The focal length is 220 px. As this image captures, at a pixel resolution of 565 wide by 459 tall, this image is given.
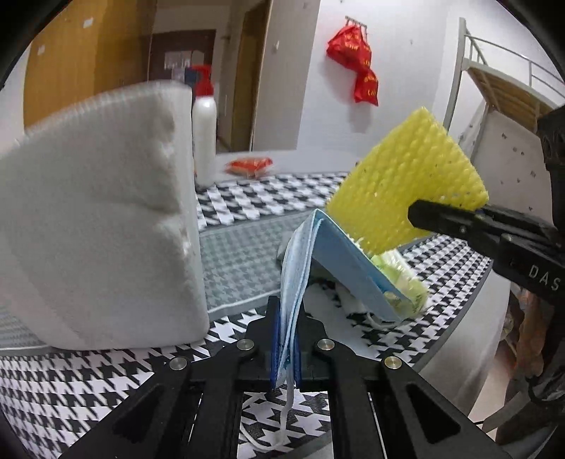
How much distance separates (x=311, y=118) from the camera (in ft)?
4.043

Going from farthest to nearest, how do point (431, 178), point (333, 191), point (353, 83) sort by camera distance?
point (353, 83)
point (333, 191)
point (431, 178)

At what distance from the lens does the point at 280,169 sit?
1.366 feet

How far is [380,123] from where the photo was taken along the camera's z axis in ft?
4.831

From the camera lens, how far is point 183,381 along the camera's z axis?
5.8 cm

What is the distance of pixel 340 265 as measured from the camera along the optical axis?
0.130 meters

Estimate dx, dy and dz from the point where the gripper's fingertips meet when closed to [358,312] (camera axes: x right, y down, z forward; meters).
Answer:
(0.066, 0.025, 0.050)

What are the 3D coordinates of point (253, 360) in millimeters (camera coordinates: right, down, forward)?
(-12, 44, 75)

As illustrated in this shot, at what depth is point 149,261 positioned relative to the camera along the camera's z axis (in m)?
0.084

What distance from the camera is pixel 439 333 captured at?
16.8 centimetres

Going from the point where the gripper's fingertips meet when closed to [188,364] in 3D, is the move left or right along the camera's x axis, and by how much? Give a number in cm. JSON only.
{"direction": "left", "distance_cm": 3.5}

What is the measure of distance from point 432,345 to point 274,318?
6.85 inches

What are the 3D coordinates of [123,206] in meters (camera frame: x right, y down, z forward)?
(-0.060, -0.015, 0.064)

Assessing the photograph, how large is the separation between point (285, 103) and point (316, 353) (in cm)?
163.4

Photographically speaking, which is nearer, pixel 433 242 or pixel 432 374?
pixel 432 374

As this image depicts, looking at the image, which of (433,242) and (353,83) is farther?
(353,83)

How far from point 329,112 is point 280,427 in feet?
5.136

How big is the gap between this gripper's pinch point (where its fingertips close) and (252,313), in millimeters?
56

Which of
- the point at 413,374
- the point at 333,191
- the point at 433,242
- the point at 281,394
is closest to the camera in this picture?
the point at 413,374

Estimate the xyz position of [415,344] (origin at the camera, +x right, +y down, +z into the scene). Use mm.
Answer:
(122, 91, 161)

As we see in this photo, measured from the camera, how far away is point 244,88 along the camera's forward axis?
209.5 centimetres

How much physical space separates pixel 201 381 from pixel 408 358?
172mm

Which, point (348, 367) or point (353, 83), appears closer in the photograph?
point (348, 367)

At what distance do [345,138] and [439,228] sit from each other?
1604mm

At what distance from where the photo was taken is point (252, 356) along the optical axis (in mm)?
76

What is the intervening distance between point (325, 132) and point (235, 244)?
140.3 cm

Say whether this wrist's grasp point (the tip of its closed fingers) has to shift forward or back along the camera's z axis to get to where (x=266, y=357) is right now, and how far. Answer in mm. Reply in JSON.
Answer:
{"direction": "back", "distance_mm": 54}
